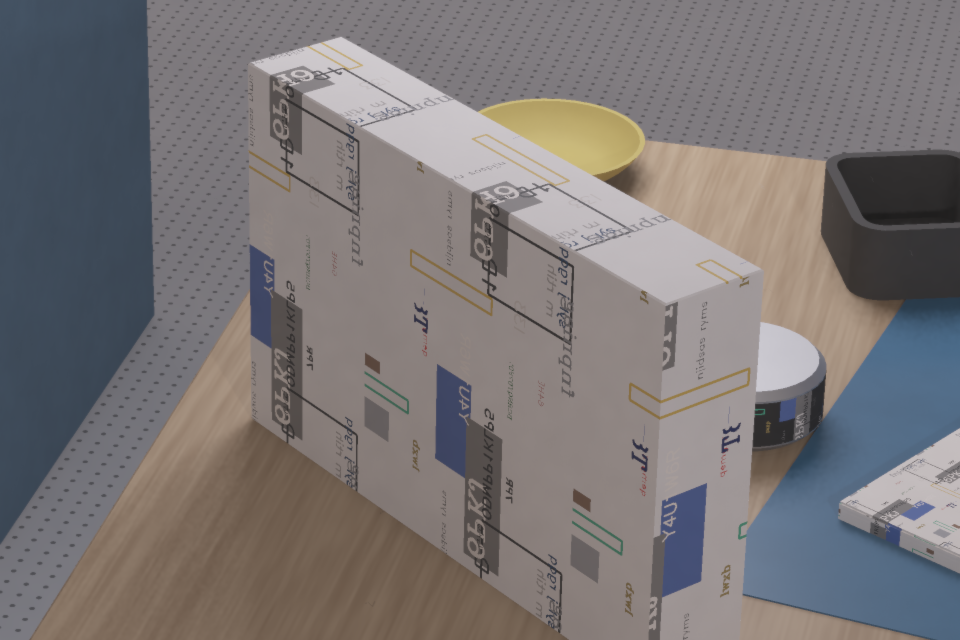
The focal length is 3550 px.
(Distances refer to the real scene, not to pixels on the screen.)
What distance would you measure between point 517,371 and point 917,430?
297mm

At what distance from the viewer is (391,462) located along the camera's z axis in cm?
173.3

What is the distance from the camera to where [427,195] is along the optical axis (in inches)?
64.71

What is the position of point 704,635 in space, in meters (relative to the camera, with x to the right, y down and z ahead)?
(0.103, 0.144, 1.625)

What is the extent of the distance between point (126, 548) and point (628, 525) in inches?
10.63

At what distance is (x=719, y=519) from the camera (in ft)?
5.248

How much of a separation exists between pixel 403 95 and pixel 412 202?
0.074 m

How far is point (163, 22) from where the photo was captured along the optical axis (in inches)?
181.84

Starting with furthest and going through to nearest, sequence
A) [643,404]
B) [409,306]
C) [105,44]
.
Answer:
1. [105,44]
2. [409,306]
3. [643,404]

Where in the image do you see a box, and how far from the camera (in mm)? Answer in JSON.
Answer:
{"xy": [501, 349], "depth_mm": 1630}

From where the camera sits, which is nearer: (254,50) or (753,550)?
(753,550)

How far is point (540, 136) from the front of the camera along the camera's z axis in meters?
2.128

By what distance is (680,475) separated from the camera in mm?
1571

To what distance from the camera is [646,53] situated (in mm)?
4564

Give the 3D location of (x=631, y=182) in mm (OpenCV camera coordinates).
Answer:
(89, -81, 2089)

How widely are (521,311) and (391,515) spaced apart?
18.2cm

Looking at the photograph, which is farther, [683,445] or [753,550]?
[753,550]

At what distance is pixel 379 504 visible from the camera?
1.753 m
